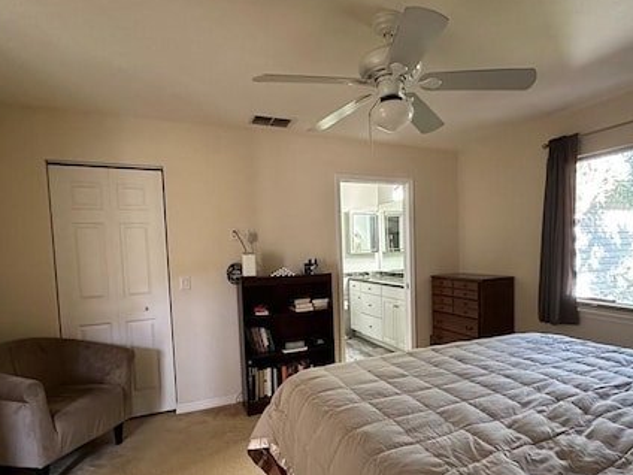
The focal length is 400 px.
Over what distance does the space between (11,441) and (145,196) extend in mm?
1944

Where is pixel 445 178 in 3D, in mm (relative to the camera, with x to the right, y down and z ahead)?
(1538, -671, 4667)

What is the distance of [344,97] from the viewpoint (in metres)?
3.07

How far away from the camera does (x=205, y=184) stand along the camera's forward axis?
3.73 meters

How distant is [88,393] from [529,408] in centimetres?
271

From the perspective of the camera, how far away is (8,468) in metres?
2.70

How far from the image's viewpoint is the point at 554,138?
348 cm

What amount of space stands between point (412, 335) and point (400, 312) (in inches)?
15.3

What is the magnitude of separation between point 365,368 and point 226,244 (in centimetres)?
213

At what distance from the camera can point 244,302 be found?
3.64 m

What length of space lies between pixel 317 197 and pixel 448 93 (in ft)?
5.22

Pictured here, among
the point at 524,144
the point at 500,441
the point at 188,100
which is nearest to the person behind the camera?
the point at 500,441

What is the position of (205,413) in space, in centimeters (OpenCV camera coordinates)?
(-96, 155, 350)

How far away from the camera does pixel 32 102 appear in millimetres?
3254

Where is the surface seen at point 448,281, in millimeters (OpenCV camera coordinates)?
(1456, 494, 4221)

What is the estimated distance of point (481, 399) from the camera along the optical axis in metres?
1.54

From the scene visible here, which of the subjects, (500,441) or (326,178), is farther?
(326,178)

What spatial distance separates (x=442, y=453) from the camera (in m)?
1.16

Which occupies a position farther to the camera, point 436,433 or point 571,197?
point 571,197

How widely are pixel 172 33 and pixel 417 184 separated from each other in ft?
9.73

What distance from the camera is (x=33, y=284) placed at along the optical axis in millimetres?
3268

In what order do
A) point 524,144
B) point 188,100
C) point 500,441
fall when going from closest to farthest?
point 500,441 < point 188,100 < point 524,144

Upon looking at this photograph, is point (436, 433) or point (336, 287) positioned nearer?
point (436, 433)
